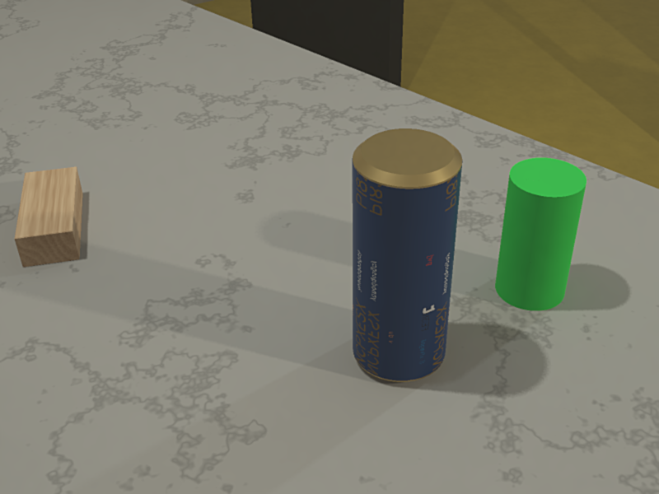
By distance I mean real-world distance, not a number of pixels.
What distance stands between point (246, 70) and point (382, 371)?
0.432 m

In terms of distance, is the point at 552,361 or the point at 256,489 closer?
the point at 256,489

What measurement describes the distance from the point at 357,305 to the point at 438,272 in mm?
50

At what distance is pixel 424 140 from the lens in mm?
407

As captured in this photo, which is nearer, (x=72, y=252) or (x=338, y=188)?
(x=72, y=252)

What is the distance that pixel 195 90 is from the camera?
76.4 centimetres

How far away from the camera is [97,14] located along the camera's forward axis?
0.924 m

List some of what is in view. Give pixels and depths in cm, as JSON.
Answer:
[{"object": "block", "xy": [49, 217], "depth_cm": 55.5}]

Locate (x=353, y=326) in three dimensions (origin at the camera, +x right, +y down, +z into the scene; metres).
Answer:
(0.013, 0.044, 0.459)

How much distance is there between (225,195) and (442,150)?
0.840 ft

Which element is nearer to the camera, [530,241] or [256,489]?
[256,489]

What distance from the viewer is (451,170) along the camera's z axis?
15.28 inches

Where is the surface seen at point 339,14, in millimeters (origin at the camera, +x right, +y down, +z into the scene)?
(30, -683, 2437)

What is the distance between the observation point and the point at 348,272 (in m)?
0.540

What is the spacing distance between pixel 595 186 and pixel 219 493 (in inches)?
14.60

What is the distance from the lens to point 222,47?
0.843 meters

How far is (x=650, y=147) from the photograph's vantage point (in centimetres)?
226.1

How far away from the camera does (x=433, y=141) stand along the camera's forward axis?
406 mm
